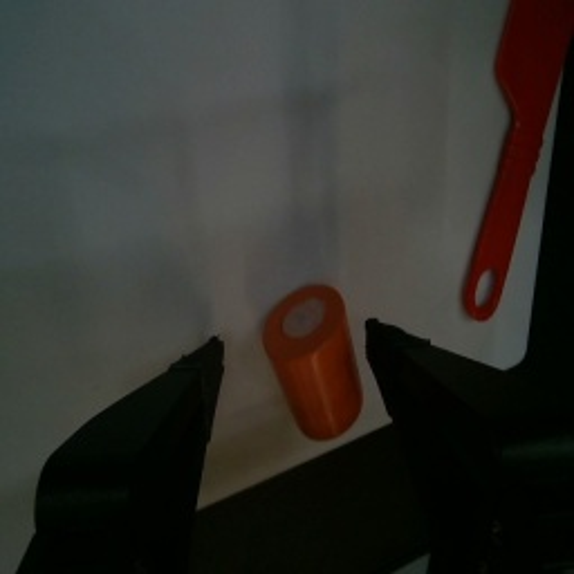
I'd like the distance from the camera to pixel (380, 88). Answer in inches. about 5.7 in
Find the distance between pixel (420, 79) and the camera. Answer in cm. about 14.9 cm
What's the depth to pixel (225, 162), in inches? about 5.5 in
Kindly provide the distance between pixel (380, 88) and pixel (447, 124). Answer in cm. about 3.6 cm
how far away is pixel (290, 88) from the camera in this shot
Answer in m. about 0.137 m
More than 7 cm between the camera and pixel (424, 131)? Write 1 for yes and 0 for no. 1
